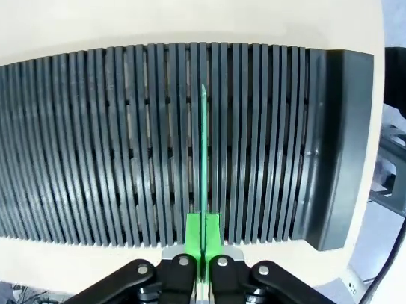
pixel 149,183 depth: 21.8 cm
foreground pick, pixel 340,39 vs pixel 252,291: pixel 252,291
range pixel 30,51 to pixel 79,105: 8.1 cm
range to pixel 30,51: 19.6 cm
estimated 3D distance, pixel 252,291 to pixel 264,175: 13.8 cm
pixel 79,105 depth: 19.6 cm
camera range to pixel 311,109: 20.3 cm
